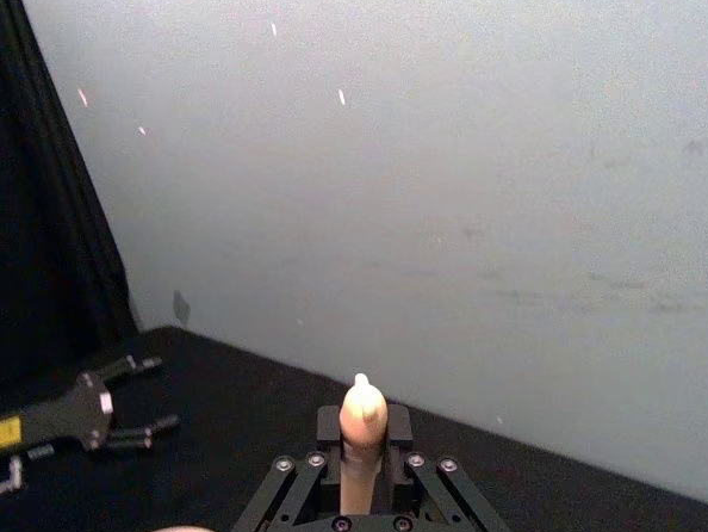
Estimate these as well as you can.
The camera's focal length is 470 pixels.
[request] Range to the point at (502, 51)?
A. 66.3 centimetres
B. 11.6 centimetres
C. 37.1 centimetres
D. 20.7 centimetres
[reply] C. 37.1 centimetres
[request] Report the depth value at the dark curtain at (22, 164).
A. 88.6 centimetres
B. 246.4 centimetres
C. 53.1 centimetres
D. 147.7 centimetres
[reply] A. 88.6 centimetres
[request] How far into the scene is the point at (532, 141), counting from the camera?
A. 78.7 centimetres
B. 37.9 centimetres
[reply] B. 37.9 centimetres
[request] Which one's further back, the point at (519, 459) or the point at (659, 333)?
A. the point at (659, 333)
B. the point at (519, 459)
[reply] B. the point at (519, 459)
[request] Find which of the point at (565, 515) and the point at (278, 377) lies farther from the camera.
A. the point at (278, 377)
B. the point at (565, 515)
[reply] A. the point at (278, 377)
[request] Tell me the distance between the point at (565, 515) and the point at (278, 377).
A. 40.4 centimetres
B. 18.6 centimetres
[reply] A. 40.4 centimetres
[request] How far from the dark curtain at (22, 164) is the point at (502, 51)?
A. 201.3 centimetres
B. 441.2 centimetres
C. 91.8 centimetres
D. 967.2 centimetres
[reply] C. 91.8 centimetres
[request] What distance is there between the point at (519, 459) and the point at (532, 141)?
A. 13.8 centimetres
B. 9.4 centimetres
C. 29.4 centimetres
D. 20.1 centimetres
[reply] C. 29.4 centimetres
